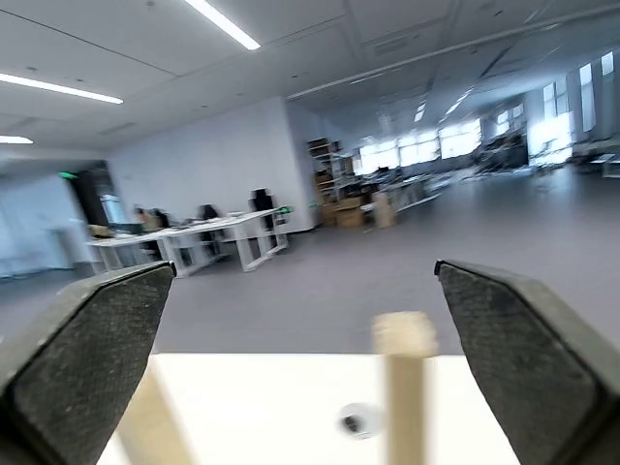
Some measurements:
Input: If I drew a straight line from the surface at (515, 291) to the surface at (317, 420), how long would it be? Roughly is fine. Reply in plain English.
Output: Best guess: 393mm.
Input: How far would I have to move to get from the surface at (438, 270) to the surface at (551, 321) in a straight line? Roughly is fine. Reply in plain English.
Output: Around 43mm, point to point.
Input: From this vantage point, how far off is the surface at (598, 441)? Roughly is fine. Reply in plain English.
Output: Maybe 44mm.
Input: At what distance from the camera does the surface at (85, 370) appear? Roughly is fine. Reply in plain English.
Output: 63mm from the camera.
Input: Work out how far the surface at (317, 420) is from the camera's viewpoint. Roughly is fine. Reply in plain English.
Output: It's about 390mm away.
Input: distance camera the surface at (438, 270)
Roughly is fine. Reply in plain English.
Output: Estimated at 98mm.
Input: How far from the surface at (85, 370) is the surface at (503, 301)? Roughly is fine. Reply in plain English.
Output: They're about 92mm apart.
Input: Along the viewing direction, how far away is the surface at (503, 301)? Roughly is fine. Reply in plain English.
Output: Its depth is about 66mm.
